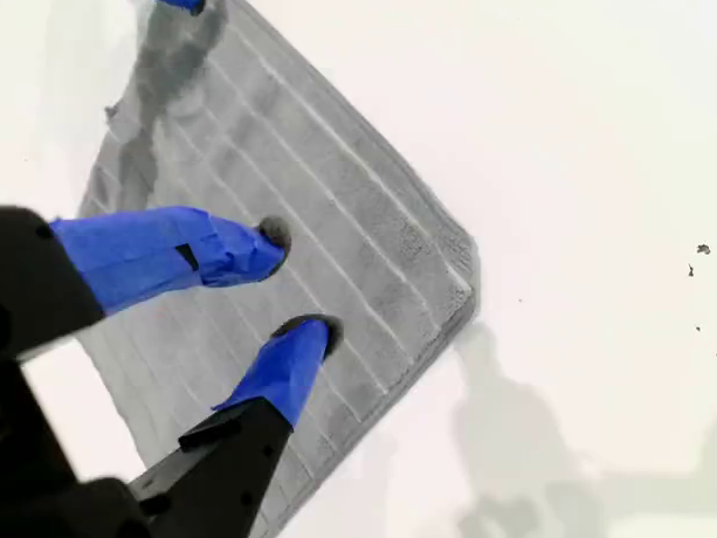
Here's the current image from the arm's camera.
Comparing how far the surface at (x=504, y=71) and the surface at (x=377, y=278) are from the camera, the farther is the surface at (x=377, y=278).
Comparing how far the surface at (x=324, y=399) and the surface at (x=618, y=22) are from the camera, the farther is the surface at (x=324, y=399).
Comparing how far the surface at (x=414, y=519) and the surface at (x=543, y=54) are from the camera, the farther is the surface at (x=414, y=519).
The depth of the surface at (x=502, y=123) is 9 inches.
